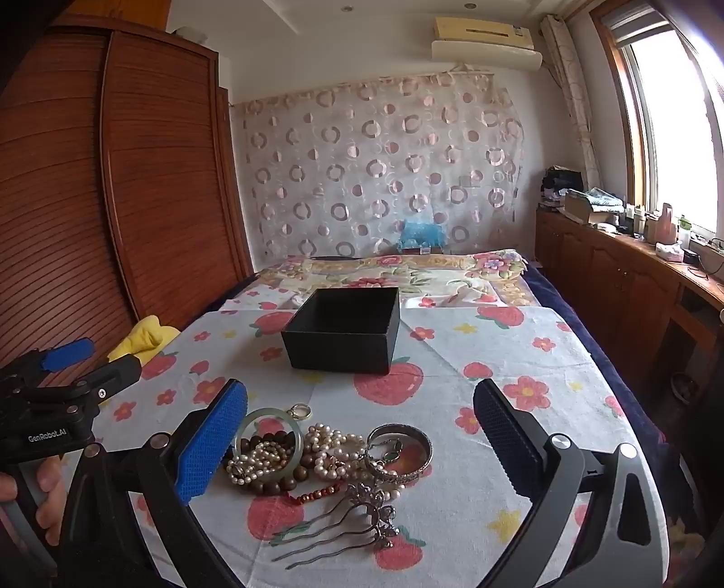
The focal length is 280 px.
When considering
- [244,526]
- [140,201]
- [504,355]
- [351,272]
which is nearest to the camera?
[244,526]

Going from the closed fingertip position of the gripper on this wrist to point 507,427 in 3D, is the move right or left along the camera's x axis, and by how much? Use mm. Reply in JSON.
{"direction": "right", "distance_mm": 46}

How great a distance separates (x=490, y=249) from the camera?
2034 millimetres

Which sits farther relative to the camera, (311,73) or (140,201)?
(311,73)

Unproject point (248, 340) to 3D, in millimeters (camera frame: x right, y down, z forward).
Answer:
(-183, 57, 425)

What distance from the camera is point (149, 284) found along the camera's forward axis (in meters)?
0.822

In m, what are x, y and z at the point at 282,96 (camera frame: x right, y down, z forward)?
(-0.645, -1.722, 1.758)

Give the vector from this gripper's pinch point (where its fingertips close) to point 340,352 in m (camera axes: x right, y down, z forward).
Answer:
(-0.024, 0.018, 0.187)

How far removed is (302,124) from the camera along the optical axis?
73.13 inches

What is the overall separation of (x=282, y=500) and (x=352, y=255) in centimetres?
218.3

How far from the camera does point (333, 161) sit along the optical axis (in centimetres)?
197.2

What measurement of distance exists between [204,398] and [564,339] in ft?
1.632

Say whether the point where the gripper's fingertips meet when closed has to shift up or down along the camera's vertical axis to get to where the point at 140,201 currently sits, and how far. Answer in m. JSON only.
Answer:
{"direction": "up", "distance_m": 0.422}

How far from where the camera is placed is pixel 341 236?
88.06 inches

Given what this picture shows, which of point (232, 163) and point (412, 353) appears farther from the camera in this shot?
point (232, 163)

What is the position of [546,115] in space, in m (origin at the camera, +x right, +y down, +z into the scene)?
(1.495, -1.530, 1.471)

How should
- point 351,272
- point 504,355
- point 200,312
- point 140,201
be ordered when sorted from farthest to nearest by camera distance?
point 351,272 > point 200,312 > point 140,201 > point 504,355

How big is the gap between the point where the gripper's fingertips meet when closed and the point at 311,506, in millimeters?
140

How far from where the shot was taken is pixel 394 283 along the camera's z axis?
4.215ft

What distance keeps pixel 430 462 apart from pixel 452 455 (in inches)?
0.82

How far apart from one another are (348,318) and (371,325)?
1.58 inches

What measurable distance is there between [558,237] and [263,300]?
1.916 m

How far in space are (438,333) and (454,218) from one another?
1.900 m

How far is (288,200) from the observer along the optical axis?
215.8cm

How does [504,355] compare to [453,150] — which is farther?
[453,150]

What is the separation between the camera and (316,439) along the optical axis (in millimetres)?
230

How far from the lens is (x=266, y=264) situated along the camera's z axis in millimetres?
2441
